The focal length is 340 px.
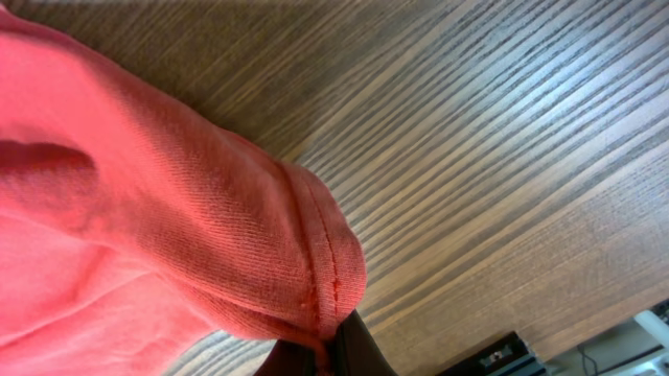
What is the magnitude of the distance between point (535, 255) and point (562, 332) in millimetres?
97

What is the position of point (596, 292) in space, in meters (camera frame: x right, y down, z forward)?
(0.198, 0.079, 0.251)

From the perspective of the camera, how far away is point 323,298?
7.9 centimetres

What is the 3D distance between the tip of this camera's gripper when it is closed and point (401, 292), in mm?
151

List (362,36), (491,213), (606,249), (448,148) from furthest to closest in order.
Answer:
(606,249)
(491,213)
(448,148)
(362,36)

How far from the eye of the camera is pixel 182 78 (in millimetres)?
156

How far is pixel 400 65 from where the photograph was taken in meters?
0.16

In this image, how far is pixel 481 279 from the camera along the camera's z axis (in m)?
0.23

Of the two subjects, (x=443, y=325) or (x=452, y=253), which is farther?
(x=443, y=325)

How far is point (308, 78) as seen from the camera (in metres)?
0.16

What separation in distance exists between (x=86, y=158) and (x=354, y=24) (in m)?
0.14

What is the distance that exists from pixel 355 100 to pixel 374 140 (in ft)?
0.08

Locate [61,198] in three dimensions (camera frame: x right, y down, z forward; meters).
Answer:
(-0.128, 0.006, 0.159)

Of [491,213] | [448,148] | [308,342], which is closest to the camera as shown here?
[308,342]

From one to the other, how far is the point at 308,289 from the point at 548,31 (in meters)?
0.17

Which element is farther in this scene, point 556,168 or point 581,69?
point 556,168

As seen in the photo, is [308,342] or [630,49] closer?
[308,342]

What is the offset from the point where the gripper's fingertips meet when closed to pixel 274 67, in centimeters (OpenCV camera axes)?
(-2.6, -9.0, 6.2)

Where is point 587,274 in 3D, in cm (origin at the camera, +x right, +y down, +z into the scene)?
(18.4, 6.2, 24.0)

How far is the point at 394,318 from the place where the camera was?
0.24 metres

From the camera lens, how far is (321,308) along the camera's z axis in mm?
79

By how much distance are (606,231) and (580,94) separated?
10.5cm

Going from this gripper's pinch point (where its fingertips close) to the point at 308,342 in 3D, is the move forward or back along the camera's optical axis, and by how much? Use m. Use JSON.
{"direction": "back", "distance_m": 0.028}

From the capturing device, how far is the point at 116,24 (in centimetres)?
14.3

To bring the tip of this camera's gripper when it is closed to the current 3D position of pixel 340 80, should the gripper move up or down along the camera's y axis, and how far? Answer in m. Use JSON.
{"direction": "up", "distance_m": 0.086}

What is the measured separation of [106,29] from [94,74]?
23 mm

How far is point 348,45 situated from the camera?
0.510 ft
